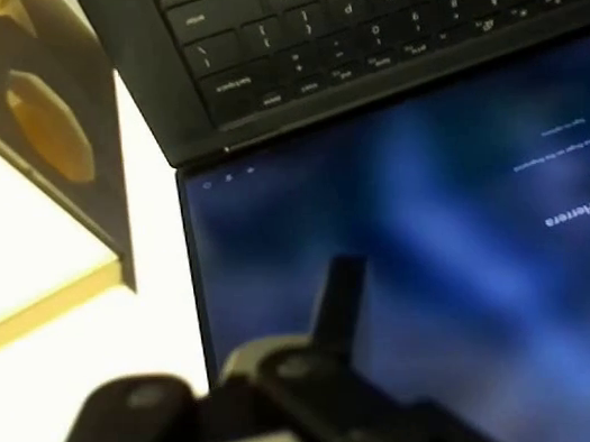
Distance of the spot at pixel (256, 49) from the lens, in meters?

0.364 m

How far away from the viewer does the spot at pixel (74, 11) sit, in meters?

0.355 m

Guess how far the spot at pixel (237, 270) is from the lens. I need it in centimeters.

35.3 cm

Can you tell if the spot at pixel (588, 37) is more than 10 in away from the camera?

yes

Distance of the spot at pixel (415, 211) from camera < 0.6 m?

yes

